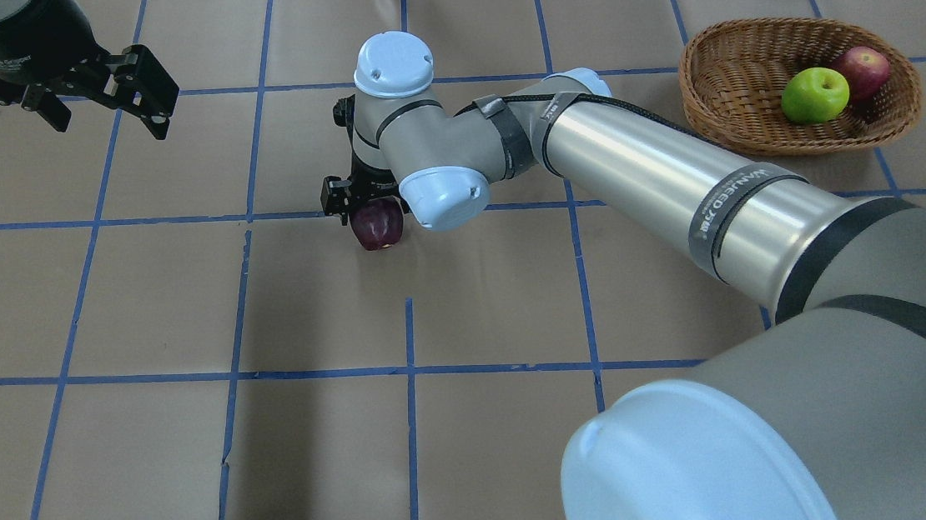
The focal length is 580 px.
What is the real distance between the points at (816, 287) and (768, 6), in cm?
92.9
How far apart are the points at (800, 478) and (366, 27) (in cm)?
96.3
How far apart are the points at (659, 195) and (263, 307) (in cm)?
58.8
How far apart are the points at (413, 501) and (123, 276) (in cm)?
52.2
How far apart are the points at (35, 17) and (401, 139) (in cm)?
30.2
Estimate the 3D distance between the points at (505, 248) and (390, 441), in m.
0.312
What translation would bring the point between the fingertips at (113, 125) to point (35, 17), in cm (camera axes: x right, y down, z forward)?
2.6, -4.3, -15.5
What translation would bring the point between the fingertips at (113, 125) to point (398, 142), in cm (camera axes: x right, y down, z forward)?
25.5, 1.1, 3.2
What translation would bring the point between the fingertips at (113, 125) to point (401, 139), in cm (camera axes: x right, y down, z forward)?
25.8, 0.9, 3.0
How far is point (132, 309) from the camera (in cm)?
84.1
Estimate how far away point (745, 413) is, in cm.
20.8
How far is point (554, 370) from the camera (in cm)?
77.4
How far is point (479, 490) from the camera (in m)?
0.717
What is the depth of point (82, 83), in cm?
43.6
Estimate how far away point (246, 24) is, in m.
1.053
